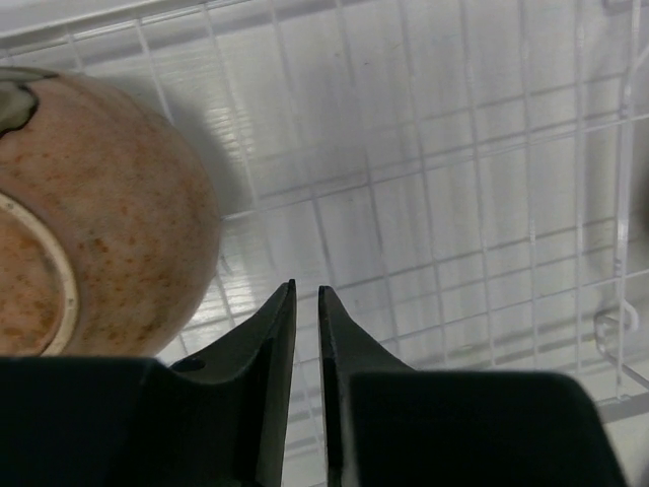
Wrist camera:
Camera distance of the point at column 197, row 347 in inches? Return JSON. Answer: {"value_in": 9.7}
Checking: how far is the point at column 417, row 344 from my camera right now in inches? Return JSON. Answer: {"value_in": 10.4}
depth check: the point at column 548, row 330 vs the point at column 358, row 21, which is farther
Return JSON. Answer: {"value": "point at column 548, row 330"}
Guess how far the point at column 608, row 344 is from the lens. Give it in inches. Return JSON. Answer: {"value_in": 11.1}
